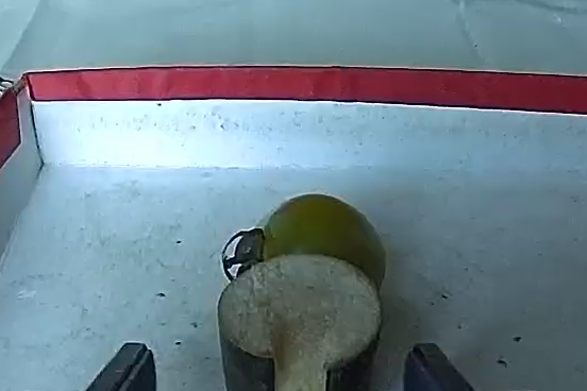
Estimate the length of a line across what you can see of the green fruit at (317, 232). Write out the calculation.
Actual span ≈ 3.0 cm
Edges: (266, 219), (384, 250)
Apparent span = √((384 - 266)² + (250 - 219)²) = 122 px
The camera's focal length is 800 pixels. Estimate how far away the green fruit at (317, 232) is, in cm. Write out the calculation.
Depth = focal length · actual span / apparent span = 800 · 3.0 / 122 = 19.7 cm
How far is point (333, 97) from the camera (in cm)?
24.9
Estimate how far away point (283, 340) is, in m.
0.157
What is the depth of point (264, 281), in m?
0.169
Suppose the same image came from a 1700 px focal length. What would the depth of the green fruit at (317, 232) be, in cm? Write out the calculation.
Depth = focal length · actual span / apparent span = 1700 · 3.0 / 122 = 41.8 cm
